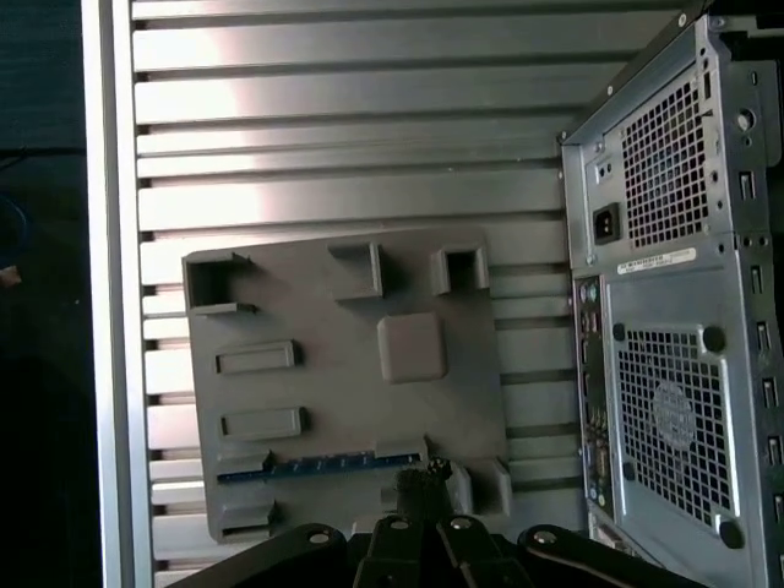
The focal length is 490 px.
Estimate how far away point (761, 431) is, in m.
0.185
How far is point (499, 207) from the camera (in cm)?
36.1
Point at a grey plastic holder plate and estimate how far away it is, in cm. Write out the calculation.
Pixel: (347, 348)
Endpoints: (197, 396), (498, 367)
Apparent size = sqrt((498 - 197)^2 + (396 - 367)^2) = 302 px
Actual size ≈ 21.6 cm
Depth = focal length * actual size / apparent size = 490 * 21.6 / 302 = 35.0 cm
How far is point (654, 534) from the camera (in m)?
0.261
